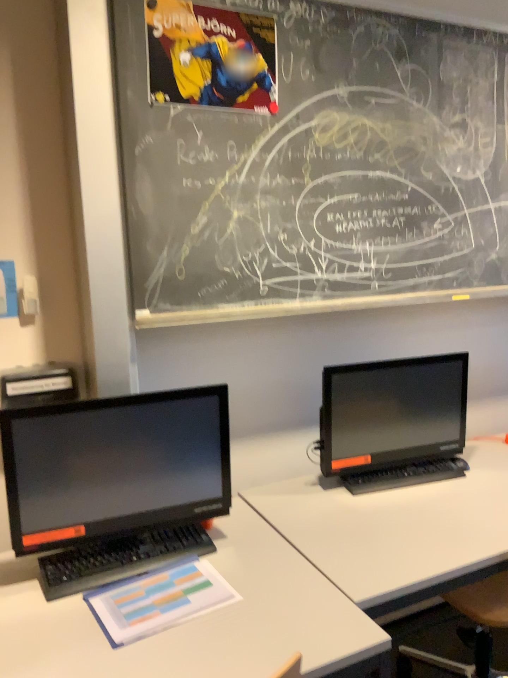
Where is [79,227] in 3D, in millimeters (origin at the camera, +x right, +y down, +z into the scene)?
(-510, -305, 1669)

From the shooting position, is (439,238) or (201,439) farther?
(439,238)

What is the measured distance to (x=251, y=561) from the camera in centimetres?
153

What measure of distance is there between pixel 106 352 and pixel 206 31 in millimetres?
1006

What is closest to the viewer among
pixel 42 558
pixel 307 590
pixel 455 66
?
pixel 307 590

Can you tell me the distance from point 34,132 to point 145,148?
38cm

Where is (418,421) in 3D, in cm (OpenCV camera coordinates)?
(60, 32, 206)

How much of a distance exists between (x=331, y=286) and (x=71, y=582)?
1.22m

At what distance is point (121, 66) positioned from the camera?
1.62 m

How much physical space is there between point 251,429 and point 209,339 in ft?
1.33

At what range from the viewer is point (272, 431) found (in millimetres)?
2264

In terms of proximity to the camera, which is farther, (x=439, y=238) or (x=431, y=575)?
(x=439, y=238)

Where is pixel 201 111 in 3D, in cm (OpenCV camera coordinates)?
(-16, -67, 173)

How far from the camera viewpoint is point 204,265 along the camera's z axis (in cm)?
179

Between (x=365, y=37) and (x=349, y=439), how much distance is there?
1.38 meters

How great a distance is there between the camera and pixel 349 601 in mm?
1366

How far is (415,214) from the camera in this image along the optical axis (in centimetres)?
212

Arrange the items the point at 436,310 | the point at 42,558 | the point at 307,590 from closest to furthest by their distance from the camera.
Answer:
the point at 307,590, the point at 42,558, the point at 436,310

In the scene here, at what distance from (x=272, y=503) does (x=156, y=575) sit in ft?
1.71

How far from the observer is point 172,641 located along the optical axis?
4.06 feet

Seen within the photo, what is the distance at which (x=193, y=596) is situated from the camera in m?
1.38

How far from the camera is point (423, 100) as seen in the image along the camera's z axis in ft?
6.82

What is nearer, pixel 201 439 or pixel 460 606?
pixel 201 439
